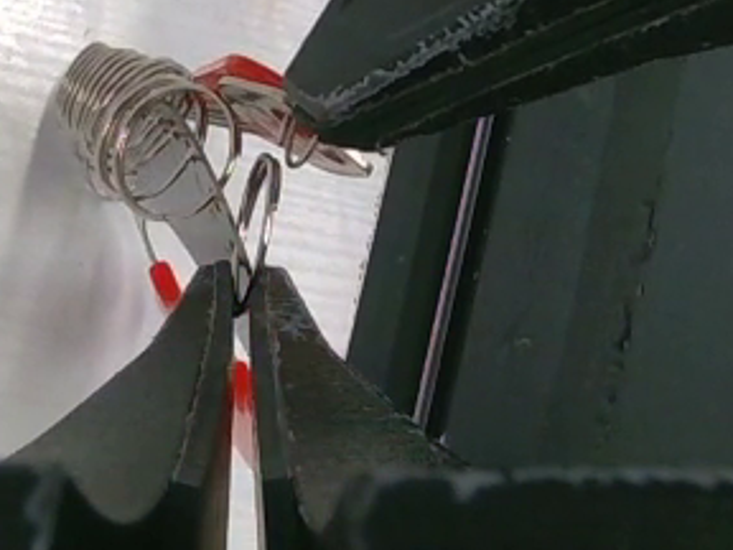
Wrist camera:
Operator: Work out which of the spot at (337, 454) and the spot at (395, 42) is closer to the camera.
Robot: In this photo, of the spot at (337, 454) and the spot at (395, 42), the one closer to the camera is the spot at (337, 454).
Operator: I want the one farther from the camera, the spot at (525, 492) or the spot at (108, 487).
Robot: As for the spot at (525, 492) and the spot at (108, 487), the farther away is the spot at (108, 487).
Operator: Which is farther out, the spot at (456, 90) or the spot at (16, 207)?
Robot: Ranking the spot at (456, 90) and the spot at (16, 207) by depth, the farther comes out as the spot at (16, 207).
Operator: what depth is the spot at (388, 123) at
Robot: The estimated depth of the spot at (388, 123) from the camera is 0.12 metres.
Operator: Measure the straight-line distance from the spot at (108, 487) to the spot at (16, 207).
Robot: A straight line from the spot at (108, 487) to the spot at (16, 207) would be 0.22 metres long.
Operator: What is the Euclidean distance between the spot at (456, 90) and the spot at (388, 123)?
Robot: distance from the spot at (456, 90) to the spot at (388, 123) is roughly 0.01 metres
